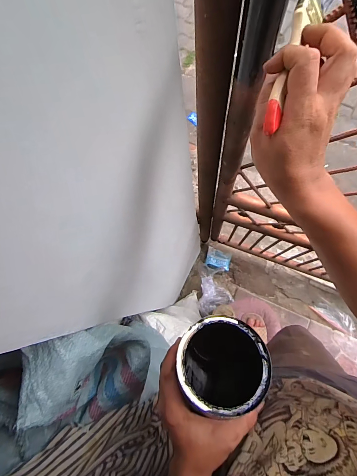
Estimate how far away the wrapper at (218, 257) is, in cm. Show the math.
Edge pixels: (206, 257), (230, 262)
Physical size ≈ 14.4 cm
Size in pixels = √((230 - 206)² + (262 - 257)²) = 25 px
Focal length ≈ 280 px
Depth = focal length × physical size / size in pixels = 280 × 14.4 / 25 = 161.3 cm
